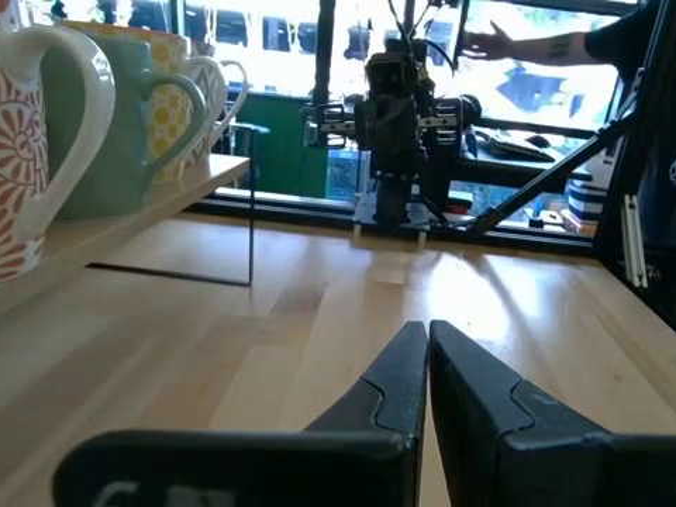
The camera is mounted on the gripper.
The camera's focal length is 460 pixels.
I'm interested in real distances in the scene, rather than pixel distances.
Question: how far between pixel (x=461, y=168) and pixel (x=166, y=234)
Answer in a sentence.
Answer: The segment joining pixel (x=461, y=168) and pixel (x=166, y=234) has a length of 79.4cm.

Question: How far does the camera sit from pixel (x=461, y=168)? Answer in a sentence.
Answer: The scene depth at pixel (x=461, y=168) is 119.5cm.

Question: How far is pixel (x=354, y=309) from me, looking through this camera? Answer in a sentence.
Answer: From the viewpoint of this photo, pixel (x=354, y=309) is 51.2cm away.

Question: Which is the more faraway one, pixel (x=245, y=30) or pixel (x=119, y=313)? Answer in a sentence.
Answer: Depth comparison of pixel (x=245, y=30) and pixel (x=119, y=313): the farther is pixel (x=245, y=30).

Question: Depth reading at pixel (x=338, y=295)? Answer in a sentence.
Answer: The range from the camera to pixel (x=338, y=295) is 54.0cm.

Question: Between pixel (x=166, y=234) and pixel (x=116, y=59), which is nearer the lens? Answer in a sentence.
Answer: Out of pixel (x=116, y=59) and pixel (x=166, y=234), closest to the camera is pixel (x=116, y=59).

